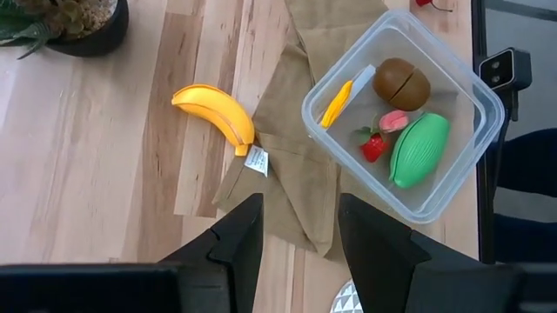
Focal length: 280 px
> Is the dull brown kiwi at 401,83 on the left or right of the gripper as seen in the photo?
Right
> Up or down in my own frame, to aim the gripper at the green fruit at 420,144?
Down
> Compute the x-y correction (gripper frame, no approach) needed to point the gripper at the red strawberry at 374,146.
Right by 9.3 centimeters and down by 3.8 centimeters
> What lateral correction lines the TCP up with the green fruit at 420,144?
Right by 14.1 centimeters
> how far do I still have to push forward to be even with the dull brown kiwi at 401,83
Approximately 22.2 centimeters
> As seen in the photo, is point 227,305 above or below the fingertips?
Below
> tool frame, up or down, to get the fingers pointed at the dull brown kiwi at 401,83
Up
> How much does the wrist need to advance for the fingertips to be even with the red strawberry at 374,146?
Approximately 20.0 centimeters
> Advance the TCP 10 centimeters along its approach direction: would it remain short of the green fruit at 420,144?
Yes
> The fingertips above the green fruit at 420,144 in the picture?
No
